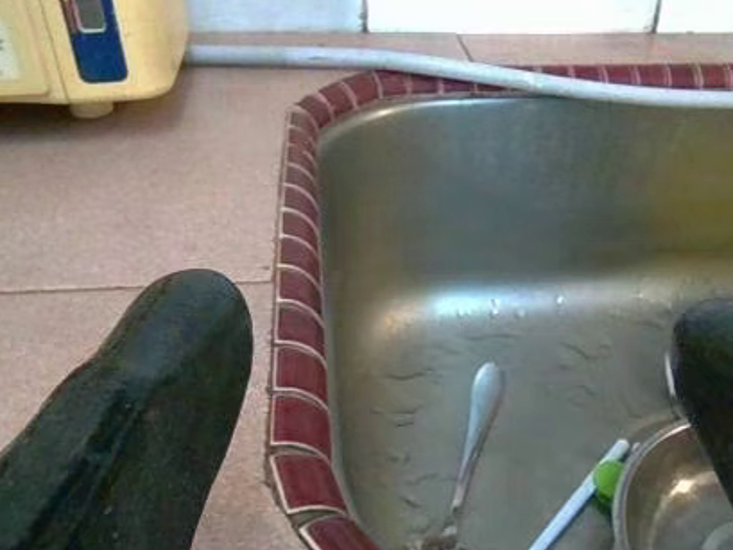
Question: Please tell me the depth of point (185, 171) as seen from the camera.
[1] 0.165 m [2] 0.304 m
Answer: 2

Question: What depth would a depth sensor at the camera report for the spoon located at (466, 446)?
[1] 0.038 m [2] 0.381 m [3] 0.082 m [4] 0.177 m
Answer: 2

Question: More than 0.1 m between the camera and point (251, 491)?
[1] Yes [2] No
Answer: 1

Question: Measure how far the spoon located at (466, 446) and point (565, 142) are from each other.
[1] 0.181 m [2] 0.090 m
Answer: 1

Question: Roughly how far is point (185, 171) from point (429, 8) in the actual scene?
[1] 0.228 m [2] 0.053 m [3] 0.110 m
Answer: 1

